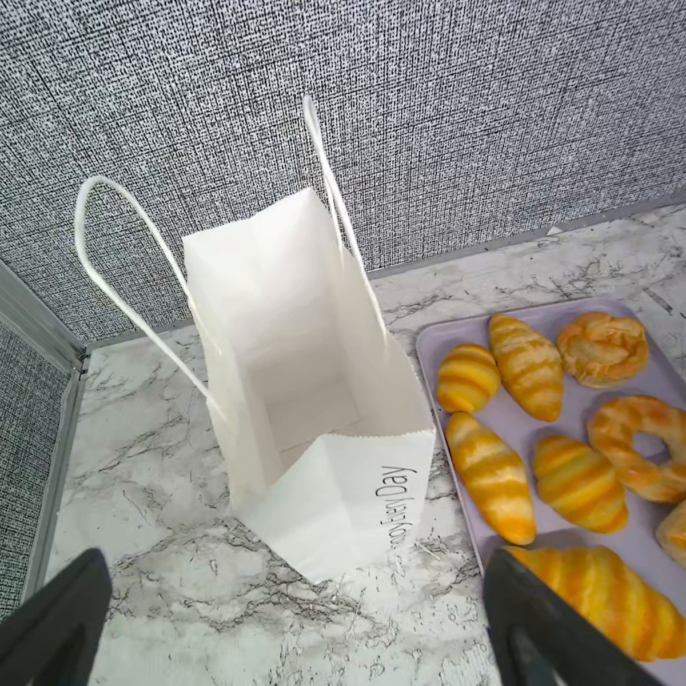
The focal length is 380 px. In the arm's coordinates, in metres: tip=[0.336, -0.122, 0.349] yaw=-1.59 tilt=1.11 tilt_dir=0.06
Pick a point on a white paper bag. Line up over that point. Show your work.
White paper bag: pixel (318, 327)
Spot straight below the gripper: (346, 636)
Offset right in the image: about 0.000 m
Offset up in the image: about 0.256 m
Image right, in the arm's axes = (cos(yaw), sin(yaw)) = (cos(-1.59), sin(-1.59)) = (-0.019, -1.000)
Image up, in the arm's axes = (-sin(yaw), cos(yaw)) = (1.000, -0.019)
Move = offset right * image right + offset up * image up = 0.000 * (-0.019, -1.000) + 0.256 * (1.000, -0.019) = (0.256, -0.005) m
Target = tip + move = (0.336, -0.122) + (0.256, -0.005) = (0.592, -0.127) m
Length of the move = sqrt(0.256^2 + (-0.005)^2) = 0.256 m
Lined up to begin with (within 0.02 m)? 0.256 >= 0.02, so no
